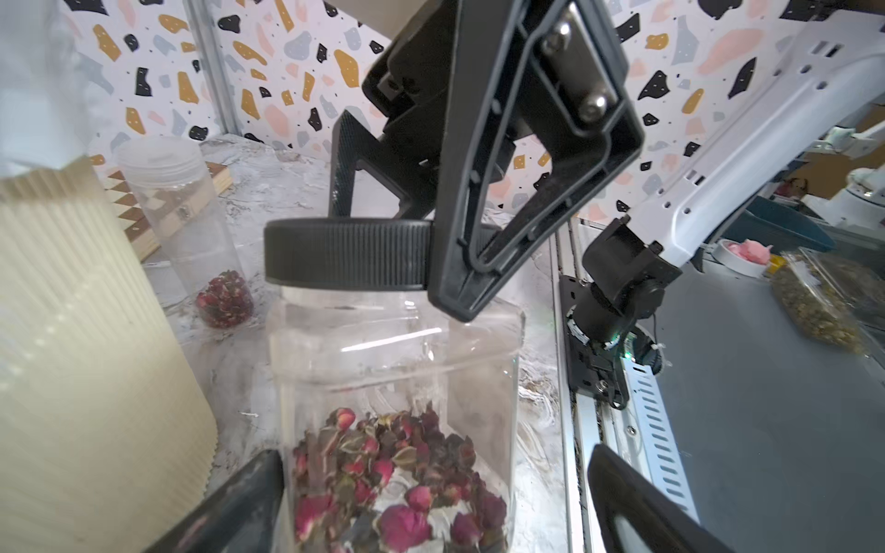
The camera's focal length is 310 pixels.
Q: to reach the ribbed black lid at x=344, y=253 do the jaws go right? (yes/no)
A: no
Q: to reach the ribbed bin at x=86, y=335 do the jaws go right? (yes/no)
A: no
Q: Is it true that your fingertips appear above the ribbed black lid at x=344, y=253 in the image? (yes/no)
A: no
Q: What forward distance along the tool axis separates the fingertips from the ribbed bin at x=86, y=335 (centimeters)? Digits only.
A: 3.7
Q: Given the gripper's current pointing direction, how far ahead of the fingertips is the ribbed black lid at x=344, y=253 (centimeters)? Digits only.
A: 1.3
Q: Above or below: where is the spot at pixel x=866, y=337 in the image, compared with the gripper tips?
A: above
